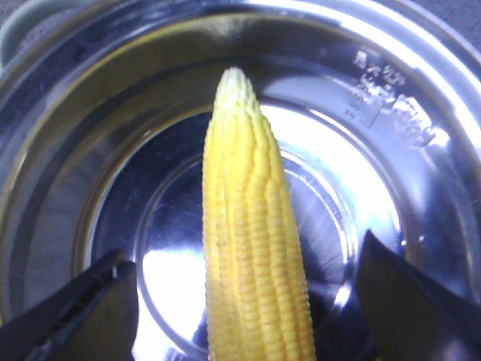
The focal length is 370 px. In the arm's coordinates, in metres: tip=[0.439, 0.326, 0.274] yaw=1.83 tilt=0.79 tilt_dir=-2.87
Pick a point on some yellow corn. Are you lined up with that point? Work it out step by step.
Yellow corn: at (258, 304)
Spot straight below the gripper: (249, 287)
Gap right in the image: about 0.003 m
Gap up in the image: about -0.007 m
Image right, in the arm's axes = (cos(yaw), sin(yaw)) = (cos(1.83), sin(1.83)) = (-0.256, 0.967)
Image up, in the arm's axes = (-sin(yaw), cos(yaw)) = (-0.967, -0.256)
Move = gap right * image right + gap up * image up = 0.003 * (-0.256, 0.967) + (-0.007) * (-0.967, -0.256) = (0.006, 0.005) m
New position = tip + move = (0.439, 0.326) + (0.006, 0.005) = (0.445, 0.331) m
Distance to move = sqrt(0.006^2 + 0.005^2) = 0.008 m
Lined up (within 0.02 m)? 0.008 < 0.02, so yes
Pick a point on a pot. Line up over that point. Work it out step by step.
Pot: at (368, 88)
Spot straight below the gripper: (249, 287)
Gap right in the image: about 0.064 m
Gap up in the image: about 0.098 m
Image right, in the arm's axes = (cos(yaw), sin(yaw)) = (cos(1.83), sin(1.83)) = (-0.256, 0.967)
Image up, in the arm's axes = (-sin(yaw), cos(yaw)) = (-0.967, -0.256)
Move = gap right * image right + gap up * image up = 0.064 * (-0.256, 0.967) + 0.098 * (-0.967, -0.256) = (-0.111, 0.037) m
New position = tip + move = (0.439, 0.326) + (-0.111, 0.037) = (0.328, 0.363) m
Distance to move = sqrt((-0.111)^2 + 0.037^2) = 0.117 m
Lined up to begin with (within 0.02 m)? 0.117 >= 0.02, so no
